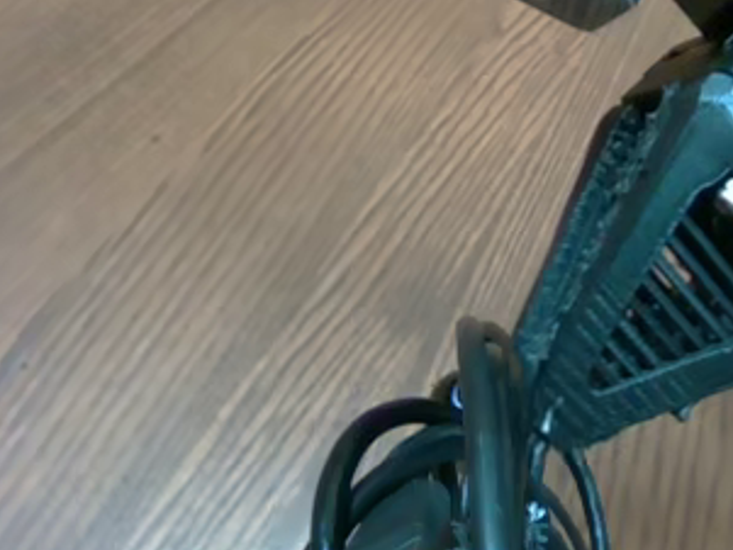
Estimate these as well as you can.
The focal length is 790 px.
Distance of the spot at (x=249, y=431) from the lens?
0.399 m.
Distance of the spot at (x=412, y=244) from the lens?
0.468 m.
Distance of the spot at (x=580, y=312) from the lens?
0.163 m.
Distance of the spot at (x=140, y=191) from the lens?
0.506 m.
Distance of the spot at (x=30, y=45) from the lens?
0.601 m.
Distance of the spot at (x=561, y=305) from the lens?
0.187 m.
